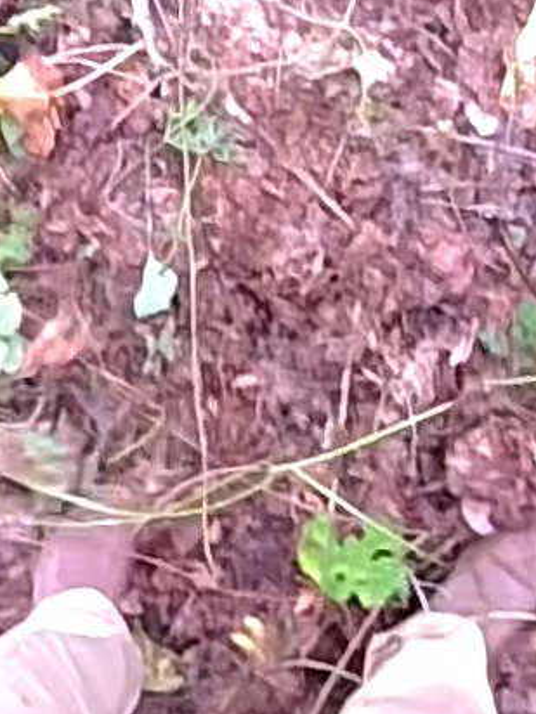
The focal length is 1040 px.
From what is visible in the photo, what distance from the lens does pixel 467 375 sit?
1.162 metres

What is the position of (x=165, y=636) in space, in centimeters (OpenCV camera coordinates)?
(-11.1, 29.6, 116.2)

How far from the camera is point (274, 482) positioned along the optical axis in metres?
1.150

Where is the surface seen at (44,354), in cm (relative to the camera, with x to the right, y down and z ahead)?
(-21.8, -0.3, 101.3)

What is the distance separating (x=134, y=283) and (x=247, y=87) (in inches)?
10.17

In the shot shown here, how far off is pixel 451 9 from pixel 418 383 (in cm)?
43.7

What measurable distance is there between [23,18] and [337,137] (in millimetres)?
374

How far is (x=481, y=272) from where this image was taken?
116.5cm

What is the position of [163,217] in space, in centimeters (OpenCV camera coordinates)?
(-11.5, -15.4, 113.2)

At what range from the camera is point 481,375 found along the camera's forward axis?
1.165 meters

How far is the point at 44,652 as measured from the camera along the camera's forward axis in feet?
2.723

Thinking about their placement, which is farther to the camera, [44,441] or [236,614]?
[236,614]

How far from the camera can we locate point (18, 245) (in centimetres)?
102.1

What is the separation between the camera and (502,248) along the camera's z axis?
118.3 cm

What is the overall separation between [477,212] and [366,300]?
6.74 inches

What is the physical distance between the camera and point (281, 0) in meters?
1.172

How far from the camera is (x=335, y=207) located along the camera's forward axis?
1.155m

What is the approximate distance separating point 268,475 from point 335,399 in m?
0.110

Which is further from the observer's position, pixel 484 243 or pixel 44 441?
pixel 484 243

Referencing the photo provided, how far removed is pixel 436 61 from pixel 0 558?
743 millimetres
